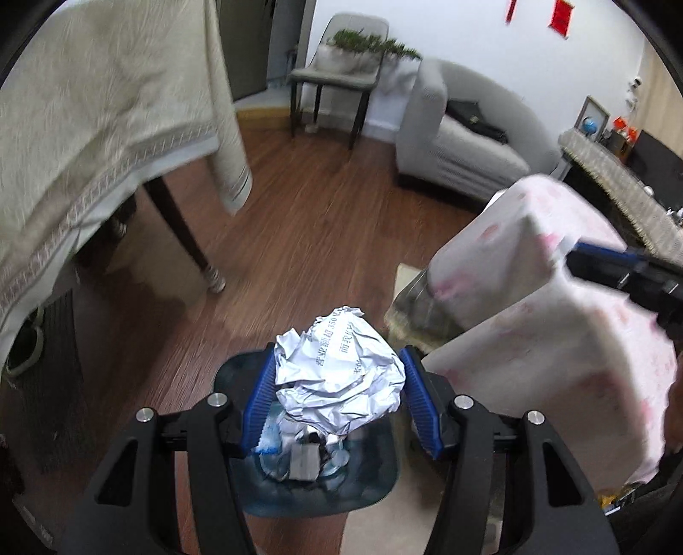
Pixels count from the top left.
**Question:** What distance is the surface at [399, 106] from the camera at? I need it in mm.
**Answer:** Approximately 1323 millimetres

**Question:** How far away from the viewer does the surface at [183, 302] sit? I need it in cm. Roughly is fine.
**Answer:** Approximately 64 centimetres

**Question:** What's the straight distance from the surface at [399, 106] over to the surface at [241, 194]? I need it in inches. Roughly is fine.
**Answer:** Approximately 55 inches

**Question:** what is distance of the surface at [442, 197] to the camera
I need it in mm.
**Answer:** Approximately 1176 millimetres

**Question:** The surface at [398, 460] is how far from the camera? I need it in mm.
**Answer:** Approximately 263 millimetres

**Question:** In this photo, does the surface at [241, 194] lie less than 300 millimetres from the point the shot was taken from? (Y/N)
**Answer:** N

